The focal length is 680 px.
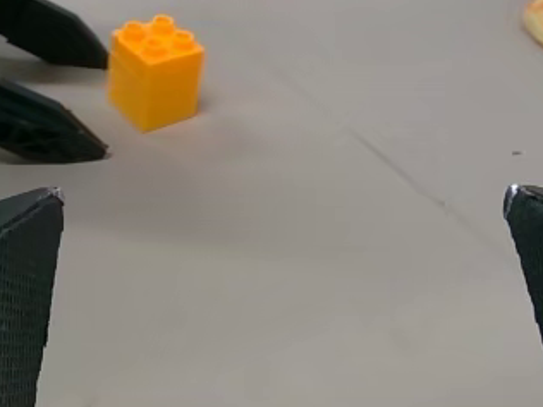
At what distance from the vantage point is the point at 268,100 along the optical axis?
1.107 feet

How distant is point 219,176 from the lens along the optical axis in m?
0.285

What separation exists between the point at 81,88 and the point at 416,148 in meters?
0.162

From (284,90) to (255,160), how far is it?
64 millimetres

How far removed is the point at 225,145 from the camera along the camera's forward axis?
302 mm

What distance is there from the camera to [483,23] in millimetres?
471

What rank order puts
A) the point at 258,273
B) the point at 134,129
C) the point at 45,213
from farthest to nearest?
the point at 134,129
the point at 258,273
the point at 45,213

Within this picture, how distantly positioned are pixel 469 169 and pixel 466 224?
0.142 ft

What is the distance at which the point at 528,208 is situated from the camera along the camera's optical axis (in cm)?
9.6

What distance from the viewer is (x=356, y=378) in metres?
0.222

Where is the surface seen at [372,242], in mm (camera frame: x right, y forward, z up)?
(39, 273, -15)

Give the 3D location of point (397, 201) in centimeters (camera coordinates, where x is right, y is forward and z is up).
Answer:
(5.4, 29.7, 0.1)

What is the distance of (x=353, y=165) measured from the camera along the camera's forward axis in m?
0.311

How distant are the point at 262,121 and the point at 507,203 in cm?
22.6

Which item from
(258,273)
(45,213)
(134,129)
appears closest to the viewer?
(45,213)

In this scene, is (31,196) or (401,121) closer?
(31,196)

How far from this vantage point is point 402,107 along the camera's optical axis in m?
0.360

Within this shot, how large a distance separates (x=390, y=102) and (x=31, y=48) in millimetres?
185

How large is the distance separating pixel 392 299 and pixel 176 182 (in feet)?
0.313

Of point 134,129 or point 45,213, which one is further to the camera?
point 134,129

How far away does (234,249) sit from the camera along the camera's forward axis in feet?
0.836

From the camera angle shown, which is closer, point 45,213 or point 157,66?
point 45,213

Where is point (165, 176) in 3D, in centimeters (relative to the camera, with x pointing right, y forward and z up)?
(-4.3, 27.8, 1.1)
